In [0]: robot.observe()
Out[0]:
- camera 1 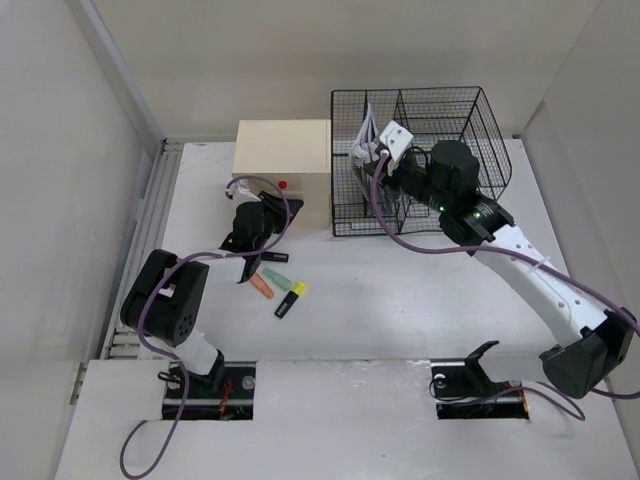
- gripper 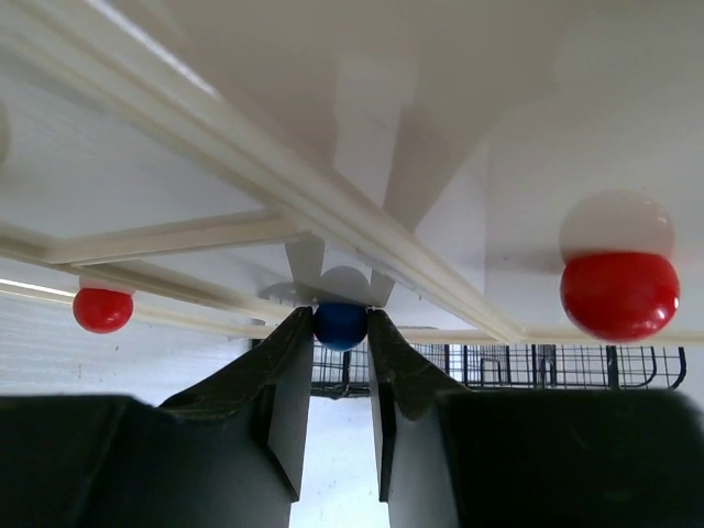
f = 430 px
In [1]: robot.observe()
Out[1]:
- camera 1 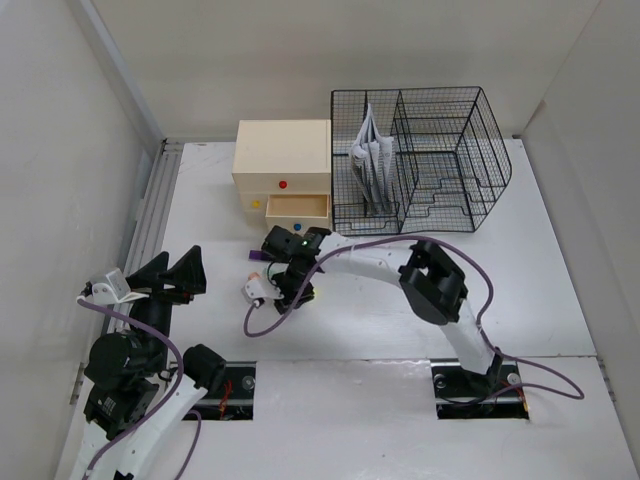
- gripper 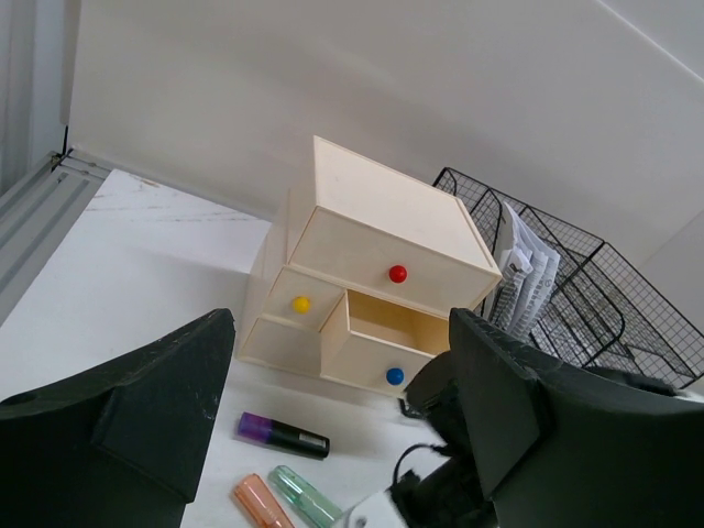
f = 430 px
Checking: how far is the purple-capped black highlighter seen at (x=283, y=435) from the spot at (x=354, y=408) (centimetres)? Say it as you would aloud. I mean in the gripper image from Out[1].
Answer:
Twelve centimetres.
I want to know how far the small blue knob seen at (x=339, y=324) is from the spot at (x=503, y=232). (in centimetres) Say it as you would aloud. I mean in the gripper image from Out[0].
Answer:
Eight centimetres.
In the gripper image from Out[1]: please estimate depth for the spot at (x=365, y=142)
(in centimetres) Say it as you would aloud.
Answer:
Seventy-four centimetres.
